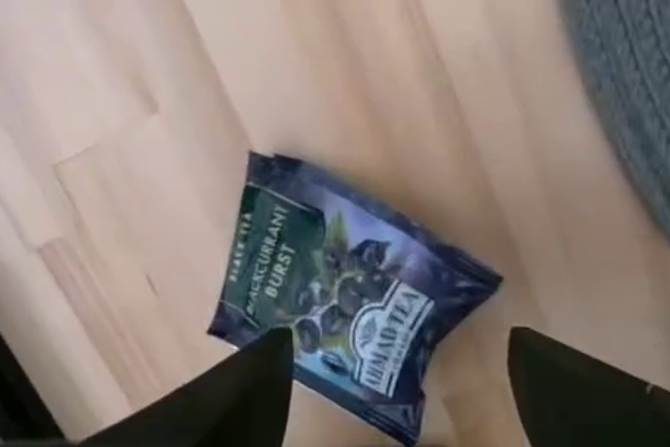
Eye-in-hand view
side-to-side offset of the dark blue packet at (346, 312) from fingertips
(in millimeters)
Left by 14 mm

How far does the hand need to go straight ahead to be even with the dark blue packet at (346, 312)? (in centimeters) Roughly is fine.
2 cm

